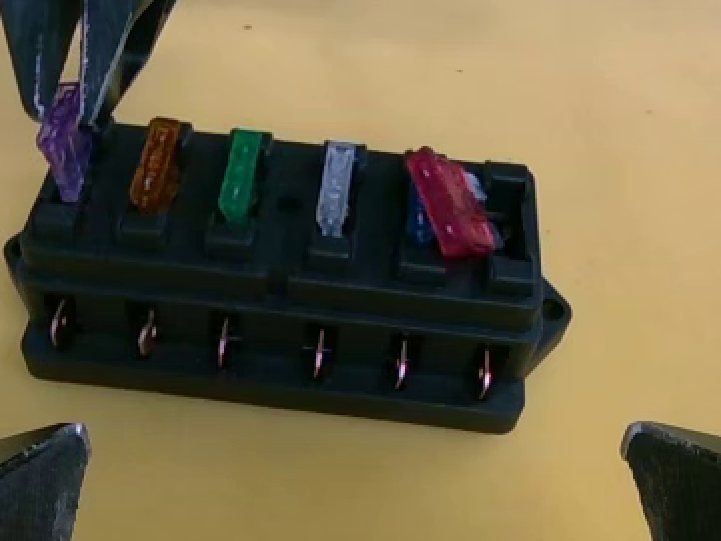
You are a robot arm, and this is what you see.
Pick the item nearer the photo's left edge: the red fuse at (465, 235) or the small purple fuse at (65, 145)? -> The small purple fuse.
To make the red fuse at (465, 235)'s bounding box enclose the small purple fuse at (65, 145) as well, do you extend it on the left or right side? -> Left.
